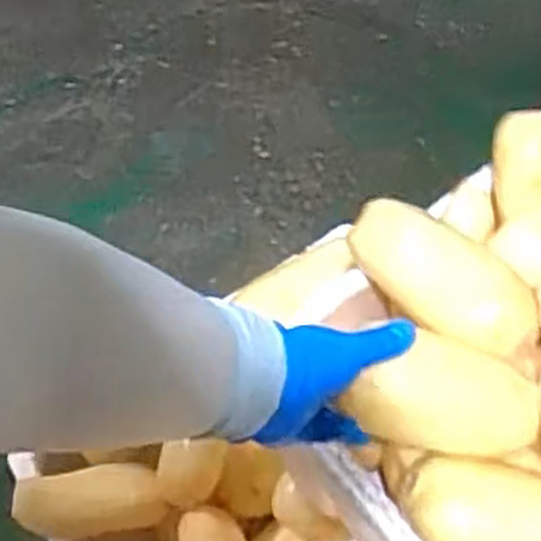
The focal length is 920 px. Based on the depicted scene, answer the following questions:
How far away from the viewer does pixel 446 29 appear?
1811mm

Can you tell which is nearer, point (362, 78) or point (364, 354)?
point (364, 354)

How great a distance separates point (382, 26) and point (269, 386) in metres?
1.383

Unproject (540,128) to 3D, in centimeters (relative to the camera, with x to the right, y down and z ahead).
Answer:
(23.2, -12.1, 77.2)

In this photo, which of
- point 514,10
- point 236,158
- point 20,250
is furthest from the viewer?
point 514,10

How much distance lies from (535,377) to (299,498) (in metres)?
0.330

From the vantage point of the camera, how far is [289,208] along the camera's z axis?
5.354 feet

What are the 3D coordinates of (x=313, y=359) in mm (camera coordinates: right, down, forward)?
(28, 55, 599)

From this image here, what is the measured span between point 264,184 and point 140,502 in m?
0.811

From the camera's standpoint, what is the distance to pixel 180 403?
46.0cm

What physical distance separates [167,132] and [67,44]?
30.8 centimetres

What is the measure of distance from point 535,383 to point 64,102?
1.320 meters

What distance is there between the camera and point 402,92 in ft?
5.649

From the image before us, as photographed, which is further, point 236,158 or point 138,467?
point 236,158

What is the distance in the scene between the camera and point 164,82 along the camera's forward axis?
177.7cm

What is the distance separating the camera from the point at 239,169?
170.7cm

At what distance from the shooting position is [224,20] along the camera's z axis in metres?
1.831

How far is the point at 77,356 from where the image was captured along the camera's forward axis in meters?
0.418

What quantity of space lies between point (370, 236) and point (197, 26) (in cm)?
120.7

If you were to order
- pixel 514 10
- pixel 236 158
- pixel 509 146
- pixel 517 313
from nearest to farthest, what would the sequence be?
pixel 517 313 → pixel 509 146 → pixel 236 158 → pixel 514 10

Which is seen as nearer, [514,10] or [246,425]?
[246,425]

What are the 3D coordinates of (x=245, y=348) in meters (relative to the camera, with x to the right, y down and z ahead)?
(-0.013, 0.041, 0.508)

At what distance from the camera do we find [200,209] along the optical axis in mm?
1640
